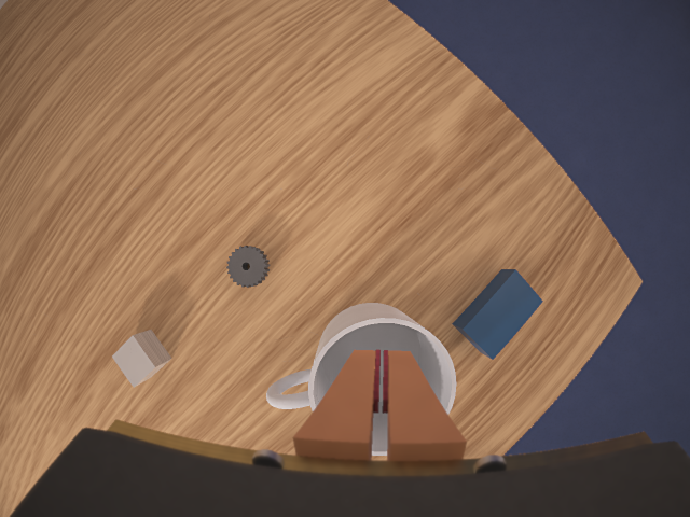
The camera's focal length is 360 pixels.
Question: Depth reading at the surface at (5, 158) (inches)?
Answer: Seen from the camera, the surface at (5, 158) lies at a depth of 11.9 in.

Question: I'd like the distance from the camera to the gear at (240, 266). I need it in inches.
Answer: The camera sees the gear at (240, 266) at a depth of 11.3 in.

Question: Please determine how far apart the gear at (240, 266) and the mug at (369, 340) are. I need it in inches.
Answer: Taking depth into account, the gear at (240, 266) and the mug at (369, 340) are 4.8 in apart.

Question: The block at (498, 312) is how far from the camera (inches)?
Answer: The block at (498, 312) is at a depth of 10.8 in.

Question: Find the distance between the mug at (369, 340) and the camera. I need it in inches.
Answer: The mug at (369, 340) appears at a camera distance of 11.7 in.

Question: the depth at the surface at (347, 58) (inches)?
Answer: Looking through the camera, the surface at (347, 58) is about 12.1 in away.

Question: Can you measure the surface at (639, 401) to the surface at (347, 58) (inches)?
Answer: Going straight from the surface at (639, 401) to the surface at (347, 58) covers 64.1 in.

